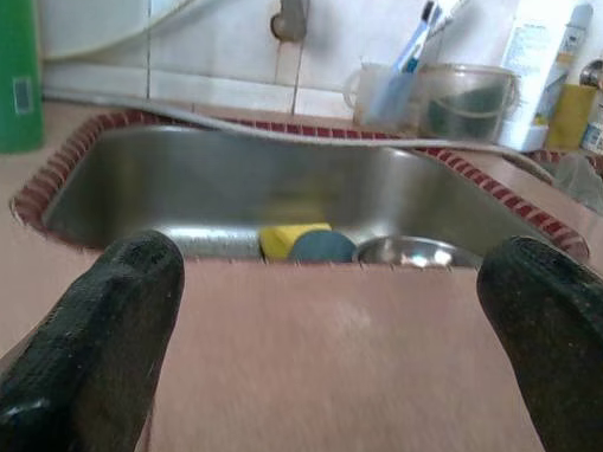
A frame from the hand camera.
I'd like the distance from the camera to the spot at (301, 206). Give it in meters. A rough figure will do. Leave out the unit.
0.59

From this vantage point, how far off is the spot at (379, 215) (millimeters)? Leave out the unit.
602

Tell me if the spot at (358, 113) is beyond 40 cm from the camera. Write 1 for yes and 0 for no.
1

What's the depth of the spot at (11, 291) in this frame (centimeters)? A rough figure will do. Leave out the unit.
20

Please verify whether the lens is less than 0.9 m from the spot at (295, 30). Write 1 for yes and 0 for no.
1

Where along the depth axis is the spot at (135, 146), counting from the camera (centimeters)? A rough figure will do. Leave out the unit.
49

